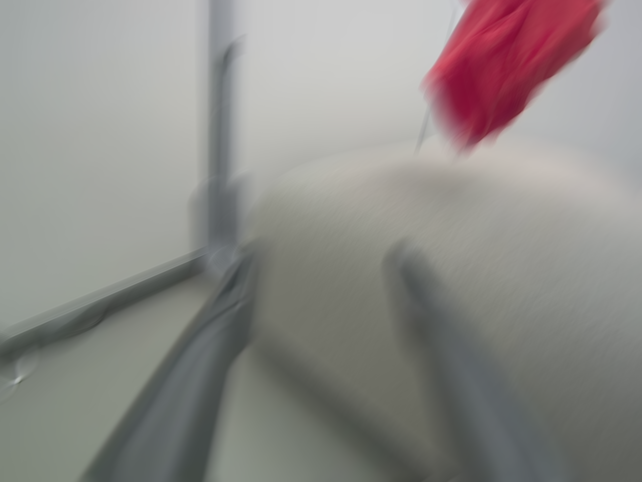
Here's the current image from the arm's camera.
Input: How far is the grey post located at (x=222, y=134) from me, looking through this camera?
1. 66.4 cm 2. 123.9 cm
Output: 1
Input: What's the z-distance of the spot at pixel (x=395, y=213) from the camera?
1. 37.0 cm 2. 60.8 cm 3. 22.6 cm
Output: 1
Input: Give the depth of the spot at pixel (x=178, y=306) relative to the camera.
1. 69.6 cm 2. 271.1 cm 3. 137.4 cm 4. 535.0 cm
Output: 1
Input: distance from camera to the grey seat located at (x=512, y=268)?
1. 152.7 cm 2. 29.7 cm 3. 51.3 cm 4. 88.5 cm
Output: 2
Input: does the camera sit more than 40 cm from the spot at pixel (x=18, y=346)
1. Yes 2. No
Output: 1
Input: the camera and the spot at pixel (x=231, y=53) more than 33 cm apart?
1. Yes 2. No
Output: 1
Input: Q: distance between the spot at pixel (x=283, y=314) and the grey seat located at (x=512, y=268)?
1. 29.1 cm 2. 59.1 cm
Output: 1
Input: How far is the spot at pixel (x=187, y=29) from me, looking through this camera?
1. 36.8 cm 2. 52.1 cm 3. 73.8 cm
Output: 2
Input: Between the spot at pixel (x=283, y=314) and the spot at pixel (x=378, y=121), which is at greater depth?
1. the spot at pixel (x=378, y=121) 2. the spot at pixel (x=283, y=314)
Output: 1
